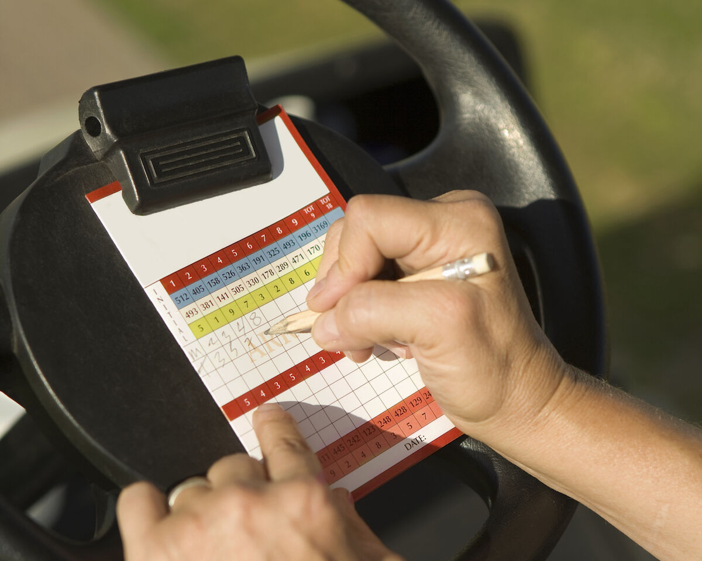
How long would the silver ring be if I held it up to a ruler (centimeters)? Tell me briefly. The real-world length of the silver ring comes to approximately 1.9 centimetres.
Could you tell me whether the black clipboard clip would fit into a gap 10 centimetres wide? True or false? true
